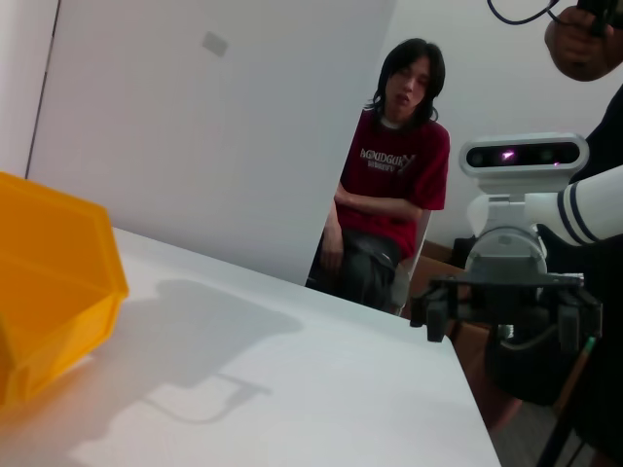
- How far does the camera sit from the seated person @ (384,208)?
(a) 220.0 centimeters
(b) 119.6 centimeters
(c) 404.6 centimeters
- (a) 220.0 centimeters
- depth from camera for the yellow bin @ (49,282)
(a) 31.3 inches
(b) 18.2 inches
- (b) 18.2 inches
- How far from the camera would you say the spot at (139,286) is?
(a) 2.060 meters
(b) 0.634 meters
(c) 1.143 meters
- (b) 0.634 meters
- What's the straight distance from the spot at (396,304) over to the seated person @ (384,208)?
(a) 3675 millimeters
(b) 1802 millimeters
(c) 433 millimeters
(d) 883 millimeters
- (c) 433 millimeters
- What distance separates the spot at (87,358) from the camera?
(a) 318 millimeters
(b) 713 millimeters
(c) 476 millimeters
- (c) 476 millimeters
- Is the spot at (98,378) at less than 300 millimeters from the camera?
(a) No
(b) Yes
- (a) No
